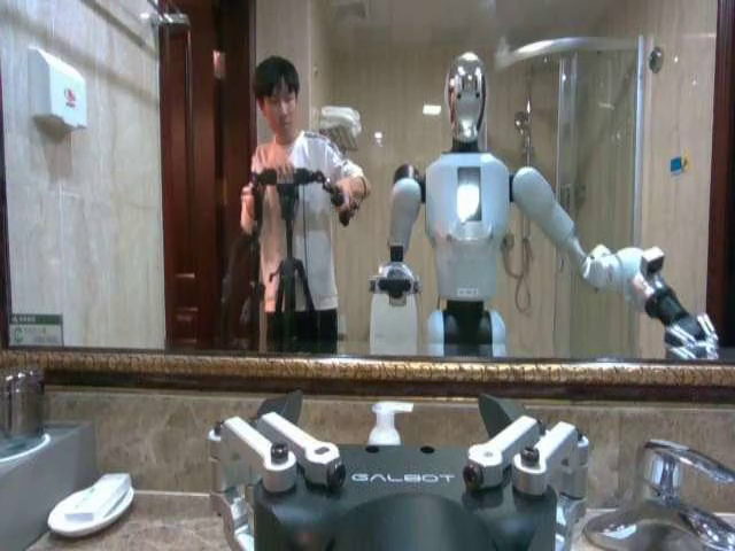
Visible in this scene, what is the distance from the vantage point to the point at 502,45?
2220mm

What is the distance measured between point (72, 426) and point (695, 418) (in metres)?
0.953

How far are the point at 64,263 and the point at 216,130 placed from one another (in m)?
1.081

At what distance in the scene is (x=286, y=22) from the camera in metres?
1.855

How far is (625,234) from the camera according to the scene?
212.9cm

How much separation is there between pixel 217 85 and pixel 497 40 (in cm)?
162.0

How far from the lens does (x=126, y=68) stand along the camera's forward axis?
101.0 centimetres

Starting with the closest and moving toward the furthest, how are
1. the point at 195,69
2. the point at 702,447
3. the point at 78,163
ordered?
the point at 702,447
the point at 78,163
the point at 195,69

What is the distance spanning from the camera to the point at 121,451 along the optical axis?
58.6 centimetres

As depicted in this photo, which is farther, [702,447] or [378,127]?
[378,127]

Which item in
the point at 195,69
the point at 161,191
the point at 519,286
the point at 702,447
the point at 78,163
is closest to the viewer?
the point at 702,447

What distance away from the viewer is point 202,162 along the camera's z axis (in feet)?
5.880

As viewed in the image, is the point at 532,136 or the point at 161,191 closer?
the point at 161,191

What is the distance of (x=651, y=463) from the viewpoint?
47.3cm

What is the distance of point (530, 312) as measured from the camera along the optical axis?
2.098m

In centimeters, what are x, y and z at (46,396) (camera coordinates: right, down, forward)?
(-50.9, 13.8, 58.8)

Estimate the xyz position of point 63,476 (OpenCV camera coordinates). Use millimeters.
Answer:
(-442, 214, 540)

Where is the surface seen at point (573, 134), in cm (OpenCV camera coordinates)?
(121.4, -64.9, 219.6)

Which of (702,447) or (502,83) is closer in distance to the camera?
(702,447)

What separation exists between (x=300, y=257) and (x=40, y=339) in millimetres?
1040

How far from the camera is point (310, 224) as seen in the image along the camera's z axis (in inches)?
63.02

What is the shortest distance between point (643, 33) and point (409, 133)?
1.300 m

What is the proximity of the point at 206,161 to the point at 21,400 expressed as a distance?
141.2cm
